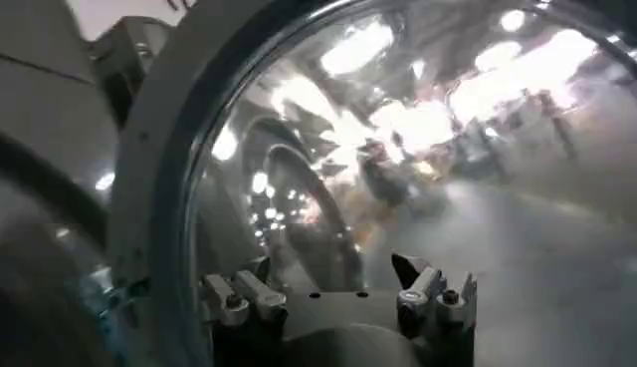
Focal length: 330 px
**Compare the depth of the surface at <90, 92> and the surface at <46, 102>; which is closer to the camera?**
surface at <46, 102>

**Please tell me the depth of the surface at <121, 44> as seen from the camera. In mm, please. No need to be exact. Leave out the unit.**
518

**Could you estimate how far the surface at <58, 42> is from the camera, in mm? No need to be exact. Leave out the unit.**
364

**Tell me how far into the scene the surface at <175, 40> sits, measured from the camera. In mm, please. No need to be exact. Leave out the unit.**
152

**What's the z-distance of the surface at <59, 109> from the camera, in mm? No need to be exact. Leave out the unit.**
329

